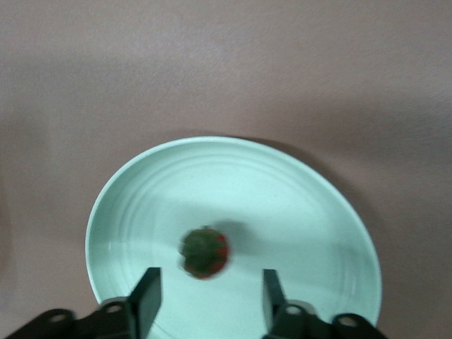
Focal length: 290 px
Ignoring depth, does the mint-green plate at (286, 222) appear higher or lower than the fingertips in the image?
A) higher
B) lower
A

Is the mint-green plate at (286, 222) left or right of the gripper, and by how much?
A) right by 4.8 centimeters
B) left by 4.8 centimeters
A

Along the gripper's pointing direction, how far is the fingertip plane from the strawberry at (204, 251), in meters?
0.022 meters

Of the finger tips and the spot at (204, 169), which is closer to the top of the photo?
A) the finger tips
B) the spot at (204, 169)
B

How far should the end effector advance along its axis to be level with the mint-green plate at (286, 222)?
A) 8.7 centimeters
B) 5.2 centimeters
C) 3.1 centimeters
C

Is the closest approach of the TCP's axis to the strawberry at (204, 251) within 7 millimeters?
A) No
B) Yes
A

